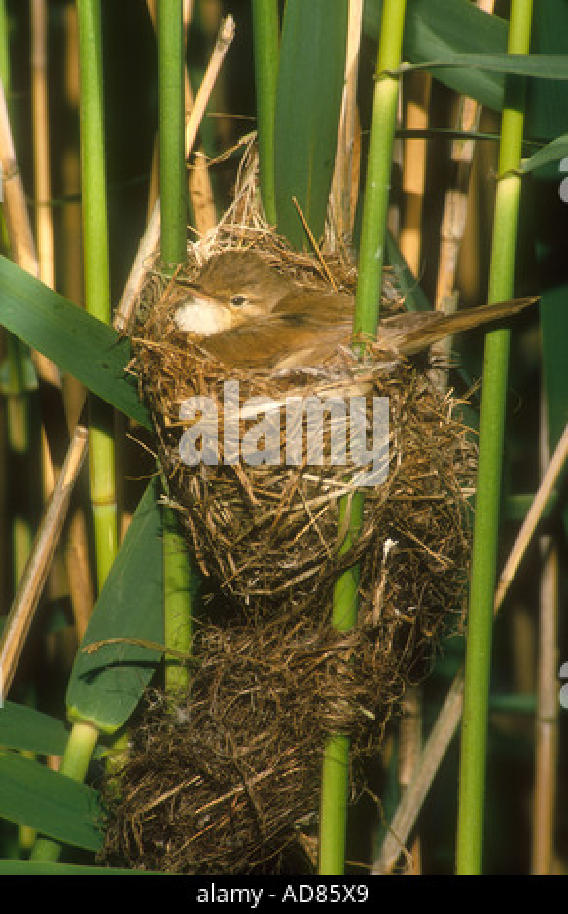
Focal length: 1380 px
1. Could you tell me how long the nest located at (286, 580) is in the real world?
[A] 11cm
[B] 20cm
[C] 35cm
[B] 20cm
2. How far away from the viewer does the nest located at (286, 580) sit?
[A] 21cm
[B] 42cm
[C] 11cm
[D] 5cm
[B] 42cm
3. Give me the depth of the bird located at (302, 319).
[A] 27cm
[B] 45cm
[B] 45cm
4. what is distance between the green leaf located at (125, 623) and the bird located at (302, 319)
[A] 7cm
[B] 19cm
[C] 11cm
[C] 11cm
